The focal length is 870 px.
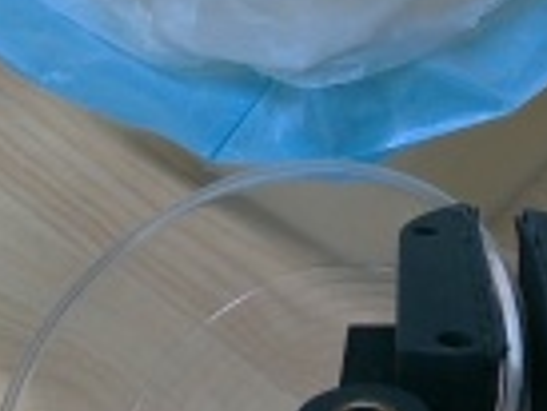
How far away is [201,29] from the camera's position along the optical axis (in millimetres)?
147

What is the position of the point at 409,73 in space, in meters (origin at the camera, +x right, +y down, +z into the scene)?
(0.024, -0.023, 0.147)

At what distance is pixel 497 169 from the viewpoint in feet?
0.729

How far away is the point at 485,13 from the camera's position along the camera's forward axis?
0.152 metres

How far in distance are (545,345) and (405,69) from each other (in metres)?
0.074

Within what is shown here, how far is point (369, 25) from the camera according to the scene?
0.138 meters

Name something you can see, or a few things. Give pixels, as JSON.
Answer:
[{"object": "cup", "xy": [157, 345]}]

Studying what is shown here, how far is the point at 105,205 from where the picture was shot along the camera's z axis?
28.3cm

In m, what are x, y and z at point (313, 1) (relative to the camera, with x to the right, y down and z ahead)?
(0.007, -0.031, 0.135)

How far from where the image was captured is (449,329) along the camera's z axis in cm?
8.0

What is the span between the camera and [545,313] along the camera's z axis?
8.6 centimetres

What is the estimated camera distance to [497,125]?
8.31 inches

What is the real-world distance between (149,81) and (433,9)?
0.057m
